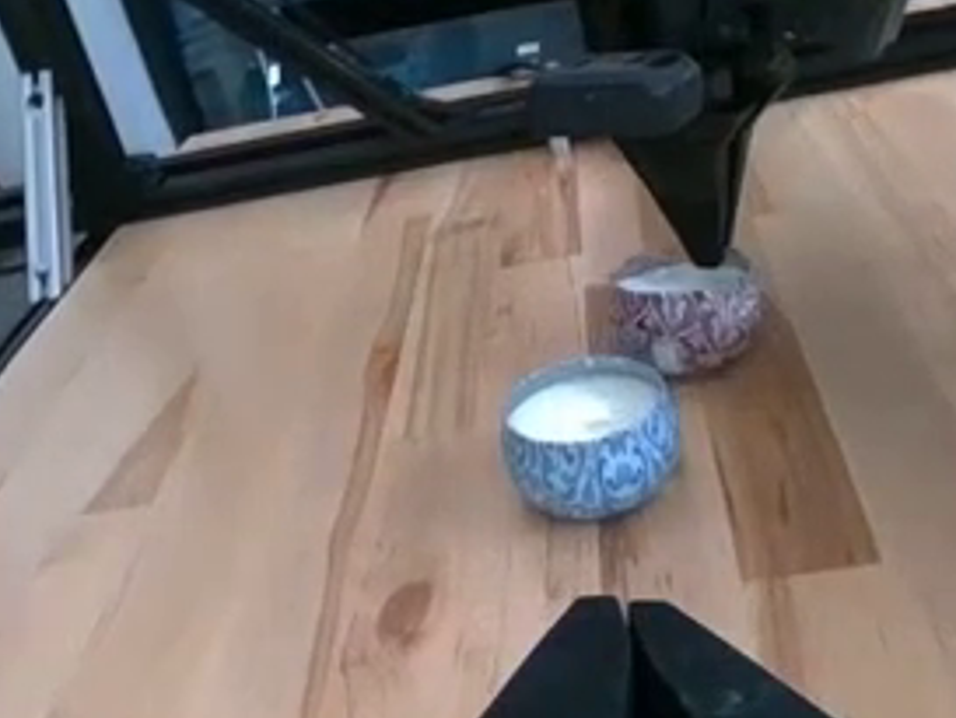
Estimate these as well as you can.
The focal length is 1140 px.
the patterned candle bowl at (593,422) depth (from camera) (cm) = 40
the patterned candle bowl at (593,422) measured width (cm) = 6
